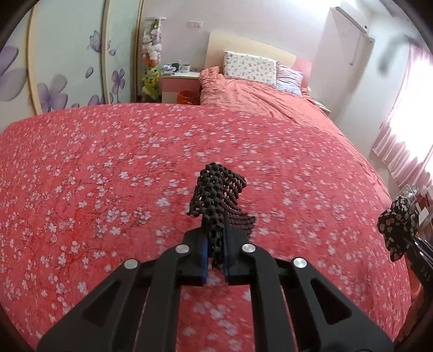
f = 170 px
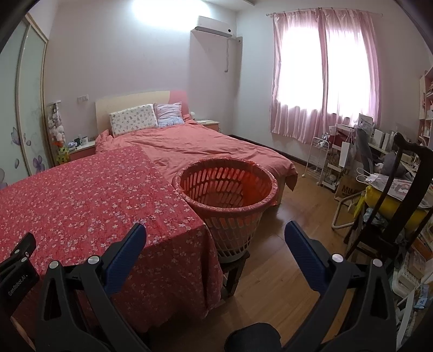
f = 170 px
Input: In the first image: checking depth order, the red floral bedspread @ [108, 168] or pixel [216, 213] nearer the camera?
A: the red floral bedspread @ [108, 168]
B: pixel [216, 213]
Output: B
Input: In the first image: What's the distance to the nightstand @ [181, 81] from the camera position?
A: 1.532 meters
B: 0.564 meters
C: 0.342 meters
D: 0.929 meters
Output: A
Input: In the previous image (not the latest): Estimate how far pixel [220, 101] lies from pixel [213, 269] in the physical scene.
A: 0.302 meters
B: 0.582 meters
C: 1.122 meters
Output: C
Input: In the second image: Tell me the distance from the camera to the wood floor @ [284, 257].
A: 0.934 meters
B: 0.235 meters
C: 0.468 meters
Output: A
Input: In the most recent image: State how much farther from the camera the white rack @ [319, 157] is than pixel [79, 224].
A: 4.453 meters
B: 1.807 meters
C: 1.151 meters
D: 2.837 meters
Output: B
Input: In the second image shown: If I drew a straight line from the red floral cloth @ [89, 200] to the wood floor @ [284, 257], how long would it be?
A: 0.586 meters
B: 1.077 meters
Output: B
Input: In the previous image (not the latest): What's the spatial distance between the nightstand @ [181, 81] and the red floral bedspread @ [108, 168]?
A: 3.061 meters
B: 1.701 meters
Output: B
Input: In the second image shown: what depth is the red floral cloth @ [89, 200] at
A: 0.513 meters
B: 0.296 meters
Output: B
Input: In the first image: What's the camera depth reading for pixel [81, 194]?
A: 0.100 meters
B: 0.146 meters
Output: B
